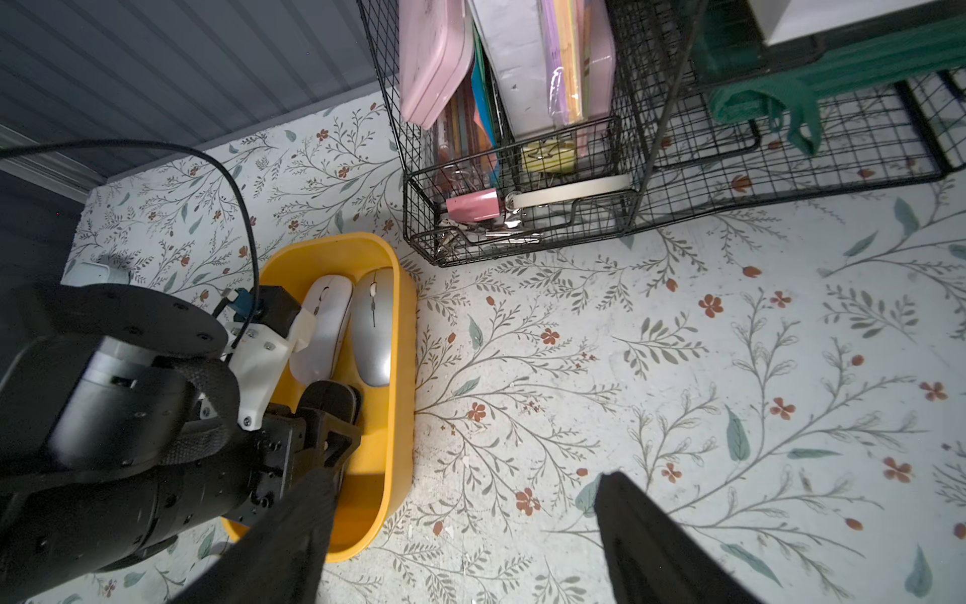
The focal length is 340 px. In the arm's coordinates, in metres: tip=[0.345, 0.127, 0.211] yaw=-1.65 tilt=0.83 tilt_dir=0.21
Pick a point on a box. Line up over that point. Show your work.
Box: at (400, 418)
Spot straight below the gripper: (541, 442)
Offset right in the picture ≈ -0.108 m
Offset up in the picture ≈ 0.016 m
Picture right, in the arm's axes = (cos(yaw), sin(yaw)) = (cos(-1.65), sin(-1.65)) = (-0.079, -0.997)
Picture up, in the arm's axes = (-sin(yaw), cos(yaw)) = (0.997, -0.079)
Move = offset right × picture right + offset up × picture up = -0.108 × (-0.079, -0.997) + 0.016 × (0.997, -0.079) = (0.024, 0.106) m
Target = tip + move = (0.345, 0.127) + (0.024, 0.106) = (0.369, 0.233) m
Distance to move = √(0.024² + 0.106²) = 0.109 m
Already lined up (within 0.02 m)? 0.109 ≥ 0.02, so no
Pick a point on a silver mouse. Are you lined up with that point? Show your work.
Silver mouse: at (373, 330)
Spot straight below the gripper: (541, 442)
Offset right in the picture ≈ -0.153 m
Offset up in the picture ≈ 0.090 m
Picture right, in the arm's axes = (cos(yaw), sin(yaw)) = (cos(-1.65), sin(-1.65)) = (-0.079, -0.997)
Picture up, in the arm's axes = (-sin(yaw), cos(yaw)) = (0.997, -0.079)
Move = offset right × picture right + offset up × picture up = -0.153 × (-0.079, -0.997) + 0.090 × (0.997, -0.079) = (0.102, 0.145) m
Target = tip + move = (0.345, 0.127) + (0.102, 0.145) = (0.447, 0.272) m
Distance to move = √(0.102² + 0.145²) = 0.177 m
Lined up (within 0.02 m)? 0.177 ≥ 0.02, so no
